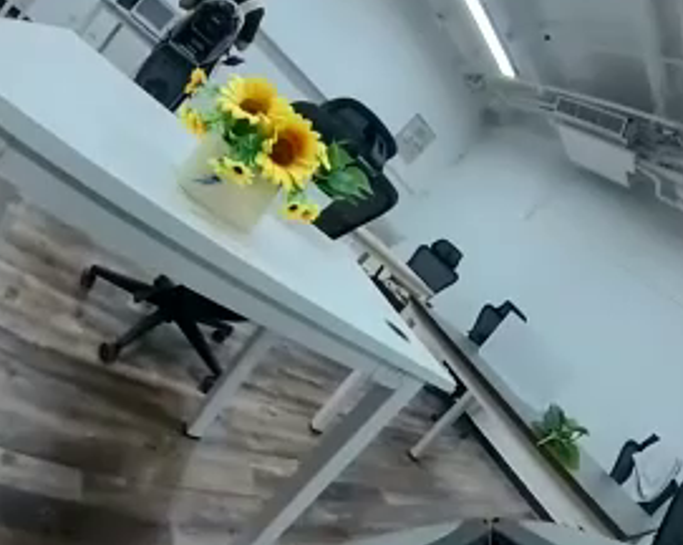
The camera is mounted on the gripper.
nearest to cam (point (321, 31)|point (585, 97))	Point (585, 97).
distance from camera to point (404, 3)	4.10 m.
point (447, 82) camera range	4.73 m.
